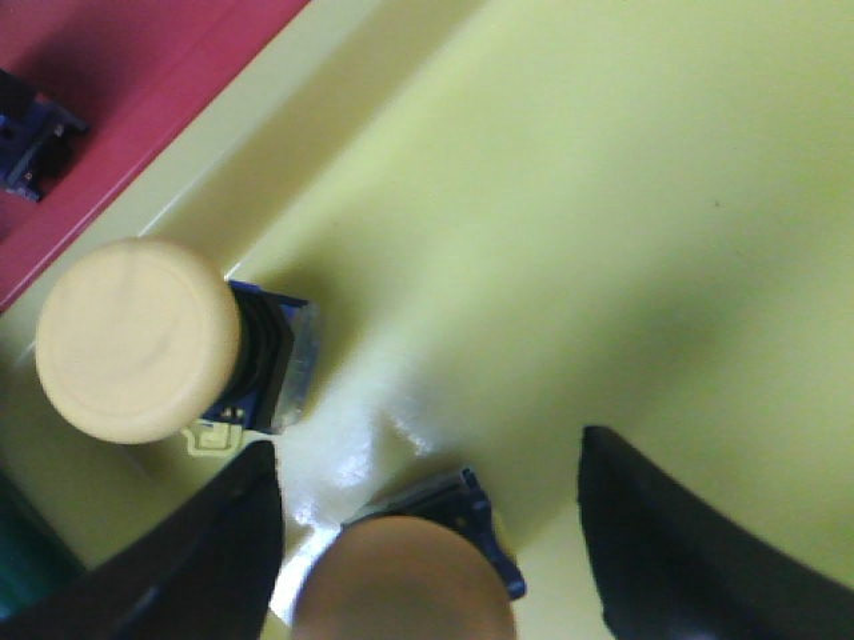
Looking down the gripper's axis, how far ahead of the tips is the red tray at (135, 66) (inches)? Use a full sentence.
Depth-wise, along the approach, the red tray at (135, 66) lies in front of the fingers by 5.0 inches.

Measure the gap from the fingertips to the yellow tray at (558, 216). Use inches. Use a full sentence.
The gap from the gripper tips to the yellow tray at (558, 216) is around 4.1 inches.

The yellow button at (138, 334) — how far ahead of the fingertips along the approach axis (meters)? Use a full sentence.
To be level with the yellow button at (138, 334), the gripper must still advance 0.012 meters.

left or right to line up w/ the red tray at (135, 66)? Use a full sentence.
The red tray at (135, 66) is positioned to the gripper's left.

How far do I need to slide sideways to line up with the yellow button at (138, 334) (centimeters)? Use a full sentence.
The TCP must translate sideways to align with the yellow button at (138, 334), by 5.5 centimeters to the left.

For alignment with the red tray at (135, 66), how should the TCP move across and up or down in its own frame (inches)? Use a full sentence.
The gripper should go 3.8 inches to the left and 2.7 inches up.

